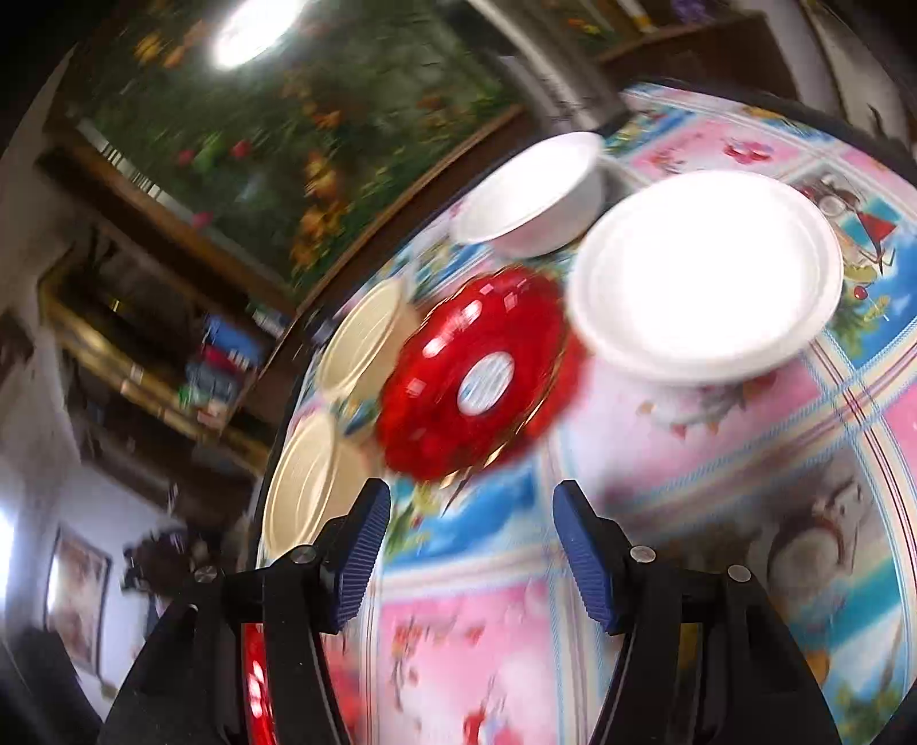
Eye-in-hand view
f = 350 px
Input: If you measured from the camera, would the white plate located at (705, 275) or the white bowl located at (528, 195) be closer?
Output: The white plate.
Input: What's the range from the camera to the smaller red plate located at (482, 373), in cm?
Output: About 24.3cm.
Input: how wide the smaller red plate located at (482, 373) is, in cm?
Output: About 16.8cm.
